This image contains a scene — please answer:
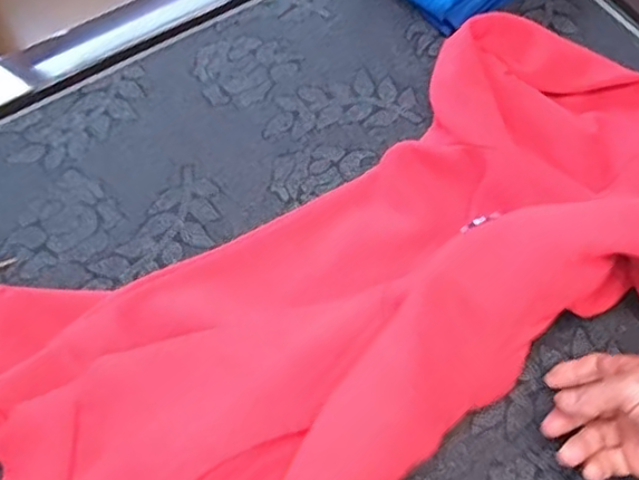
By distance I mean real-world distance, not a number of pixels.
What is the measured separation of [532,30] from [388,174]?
0.639 ft

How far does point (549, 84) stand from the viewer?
1.990 ft

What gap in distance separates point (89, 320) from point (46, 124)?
0.228 meters

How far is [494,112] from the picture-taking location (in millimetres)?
593

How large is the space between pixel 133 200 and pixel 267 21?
0.752 feet

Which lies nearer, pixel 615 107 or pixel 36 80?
pixel 615 107

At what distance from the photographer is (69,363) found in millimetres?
572

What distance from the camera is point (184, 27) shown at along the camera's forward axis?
0.746 m

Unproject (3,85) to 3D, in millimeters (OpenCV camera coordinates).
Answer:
(-304, -155, 744)

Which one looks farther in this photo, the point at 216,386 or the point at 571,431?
the point at 216,386

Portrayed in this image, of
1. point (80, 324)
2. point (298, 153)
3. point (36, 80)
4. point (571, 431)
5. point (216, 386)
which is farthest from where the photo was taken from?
point (36, 80)

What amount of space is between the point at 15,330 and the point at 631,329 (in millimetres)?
482

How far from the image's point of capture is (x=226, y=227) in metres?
0.637

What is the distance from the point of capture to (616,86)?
1.963 feet

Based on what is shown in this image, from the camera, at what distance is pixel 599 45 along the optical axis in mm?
660

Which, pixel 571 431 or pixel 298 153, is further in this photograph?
pixel 298 153

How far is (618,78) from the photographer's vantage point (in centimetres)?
60.3

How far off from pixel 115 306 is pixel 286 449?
0.195 metres

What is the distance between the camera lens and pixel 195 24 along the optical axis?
2.450 ft

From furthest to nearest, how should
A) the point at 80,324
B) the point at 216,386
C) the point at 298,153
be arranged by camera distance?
the point at 298,153 > the point at 80,324 > the point at 216,386

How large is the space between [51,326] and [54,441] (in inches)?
3.72

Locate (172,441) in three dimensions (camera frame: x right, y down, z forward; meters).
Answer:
(-0.097, 0.137, 0.515)

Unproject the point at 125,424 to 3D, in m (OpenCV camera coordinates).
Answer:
(-0.131, 0.128, 0.530)
